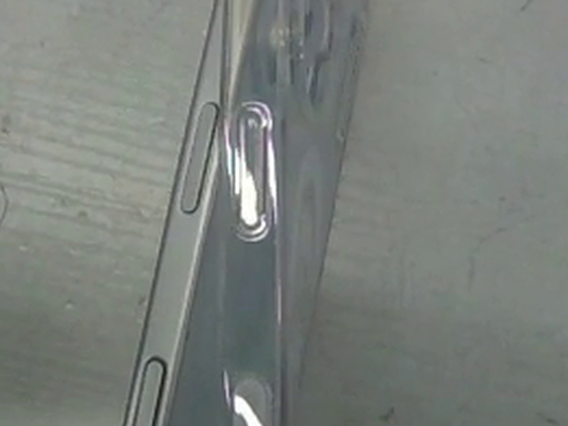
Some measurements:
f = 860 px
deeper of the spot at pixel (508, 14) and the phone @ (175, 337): the spot at pixel (508, 14)
